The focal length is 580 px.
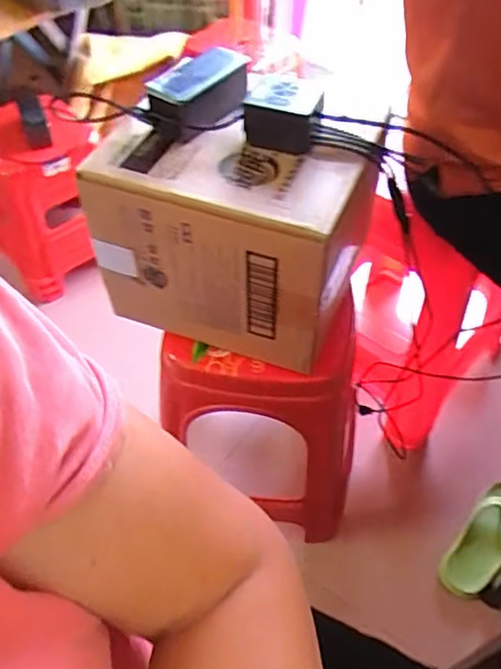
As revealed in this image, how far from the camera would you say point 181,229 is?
2.072 ft

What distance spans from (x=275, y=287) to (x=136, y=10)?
143.6 cm

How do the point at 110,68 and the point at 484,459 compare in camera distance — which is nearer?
the point at 484,459

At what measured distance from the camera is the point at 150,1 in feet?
5.505

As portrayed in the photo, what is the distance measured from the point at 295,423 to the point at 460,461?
67.0 centimetres

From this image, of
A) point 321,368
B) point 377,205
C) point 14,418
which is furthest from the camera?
point 377,205

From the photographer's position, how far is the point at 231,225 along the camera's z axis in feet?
1.968

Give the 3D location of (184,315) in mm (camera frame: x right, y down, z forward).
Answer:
(-82, -23, 741)

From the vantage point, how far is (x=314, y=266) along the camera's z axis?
0.596 m

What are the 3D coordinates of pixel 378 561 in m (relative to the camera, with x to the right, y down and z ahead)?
(0.234, 0.415, 1.028)

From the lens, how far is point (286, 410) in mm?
777

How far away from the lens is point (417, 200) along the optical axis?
31.53 inches

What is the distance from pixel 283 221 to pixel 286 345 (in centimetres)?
17.5

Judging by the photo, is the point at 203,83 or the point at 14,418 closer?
the point at 14,418

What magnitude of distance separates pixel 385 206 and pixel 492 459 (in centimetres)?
66.0

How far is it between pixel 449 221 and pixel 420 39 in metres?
0.229

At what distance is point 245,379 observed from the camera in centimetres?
75.2

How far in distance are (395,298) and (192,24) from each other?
92.7 cm

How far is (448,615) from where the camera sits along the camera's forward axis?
95.2cm

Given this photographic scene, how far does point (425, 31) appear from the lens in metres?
0.701

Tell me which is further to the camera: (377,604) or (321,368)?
(377,604)

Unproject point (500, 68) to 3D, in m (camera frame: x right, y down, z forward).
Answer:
(0.252, -0.266, 0.598)

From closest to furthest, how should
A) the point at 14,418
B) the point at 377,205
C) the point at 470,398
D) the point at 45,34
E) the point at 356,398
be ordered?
1. the point at 14,418
2. the point at 377,205
3. the point at 356,398
4. the point at 470,398
5. the point at 45,34
